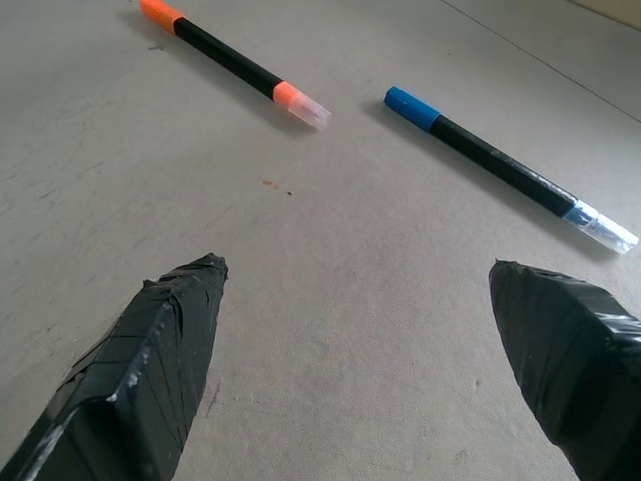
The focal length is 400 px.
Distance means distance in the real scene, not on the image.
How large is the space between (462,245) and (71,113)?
7.67 inches

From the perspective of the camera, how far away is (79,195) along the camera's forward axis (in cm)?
16.5

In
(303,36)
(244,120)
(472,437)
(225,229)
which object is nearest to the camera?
(472,437)

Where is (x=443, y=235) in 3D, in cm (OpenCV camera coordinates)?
(5.7, -0.3, 17.7)

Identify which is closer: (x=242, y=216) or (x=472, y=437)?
(x=472, y=437)

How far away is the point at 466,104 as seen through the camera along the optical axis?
22.6 cm

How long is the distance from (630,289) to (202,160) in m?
0.202

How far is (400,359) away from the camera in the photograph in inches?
5.74

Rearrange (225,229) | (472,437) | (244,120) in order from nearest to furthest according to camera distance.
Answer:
(472,437) < (225,229) < (244,120)

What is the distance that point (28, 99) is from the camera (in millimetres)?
189

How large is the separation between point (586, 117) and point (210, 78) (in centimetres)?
22.1

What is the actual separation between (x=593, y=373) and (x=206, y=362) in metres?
0.074

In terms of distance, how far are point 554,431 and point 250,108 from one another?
185 mm

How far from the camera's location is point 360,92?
220 millimetres

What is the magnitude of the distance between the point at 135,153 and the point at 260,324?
0.100 metres

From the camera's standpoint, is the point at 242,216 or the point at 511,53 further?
the point at 511,53

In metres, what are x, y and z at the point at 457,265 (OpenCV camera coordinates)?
(0.061, 0.010, 0.170)

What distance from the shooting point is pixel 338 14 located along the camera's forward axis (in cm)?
25.8

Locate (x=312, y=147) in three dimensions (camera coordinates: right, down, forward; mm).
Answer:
(-1, -47, 195)

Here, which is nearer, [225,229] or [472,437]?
[472,437]

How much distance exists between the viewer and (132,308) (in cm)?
6.9

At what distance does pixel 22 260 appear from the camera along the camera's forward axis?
5.81 inches

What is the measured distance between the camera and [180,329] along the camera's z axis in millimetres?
72
